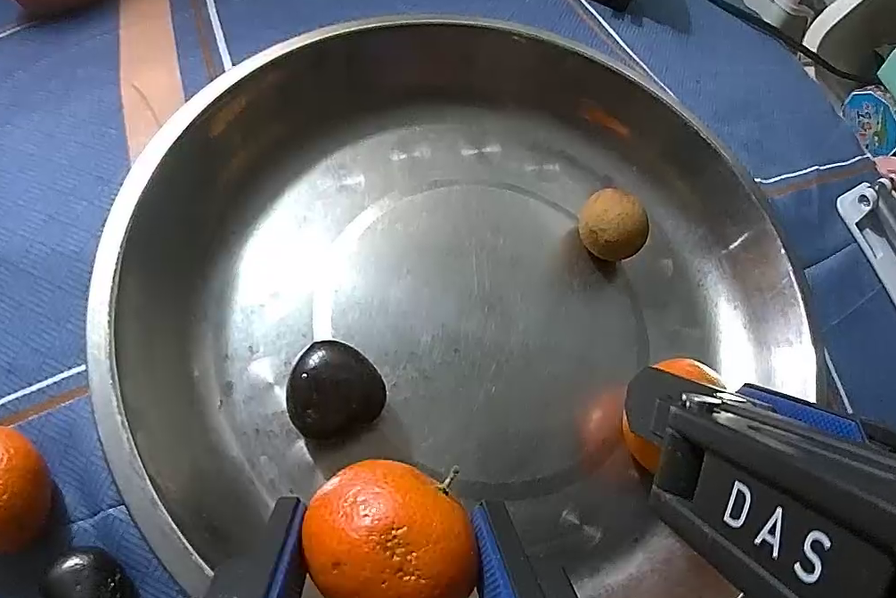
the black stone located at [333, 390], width The black stone located at [333, 390]: about 26 mm.
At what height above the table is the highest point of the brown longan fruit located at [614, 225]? It reaches 21 mm.
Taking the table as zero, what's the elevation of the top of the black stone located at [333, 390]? It reaches 18 mm.
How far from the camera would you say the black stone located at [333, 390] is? Somewhere near 139 mm.
